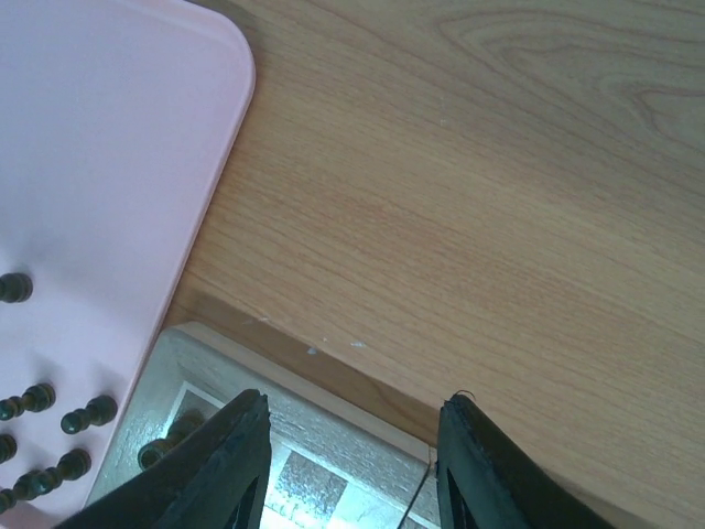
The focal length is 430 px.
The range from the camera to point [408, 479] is 0.192 metres.
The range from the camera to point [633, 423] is 0.200 metres.
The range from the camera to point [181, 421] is 0.206 metres.
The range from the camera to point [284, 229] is 0.227 metres.
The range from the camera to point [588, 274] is 0.202 metres.
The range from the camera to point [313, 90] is 0.224 metres.
